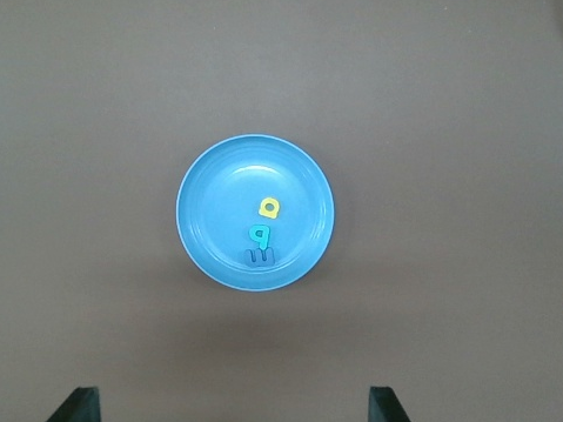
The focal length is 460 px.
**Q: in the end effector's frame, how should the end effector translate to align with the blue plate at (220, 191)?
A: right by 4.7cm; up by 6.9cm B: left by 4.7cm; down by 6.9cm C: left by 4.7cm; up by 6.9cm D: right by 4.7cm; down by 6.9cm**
C

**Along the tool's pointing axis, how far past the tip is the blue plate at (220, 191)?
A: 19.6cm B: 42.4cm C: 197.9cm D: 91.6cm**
B

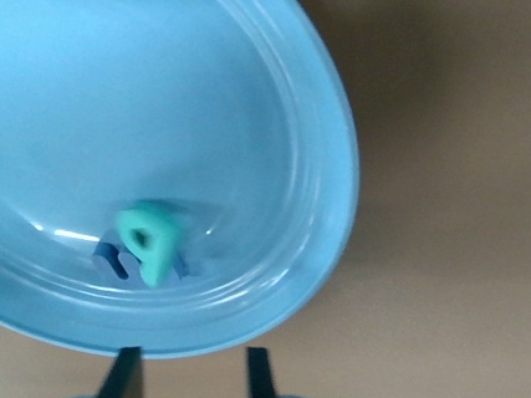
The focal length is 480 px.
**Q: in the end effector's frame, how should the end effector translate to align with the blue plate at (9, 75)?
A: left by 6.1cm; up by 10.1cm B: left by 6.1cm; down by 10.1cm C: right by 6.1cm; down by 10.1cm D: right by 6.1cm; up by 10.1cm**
A

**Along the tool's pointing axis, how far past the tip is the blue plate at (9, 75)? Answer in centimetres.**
0.6cm

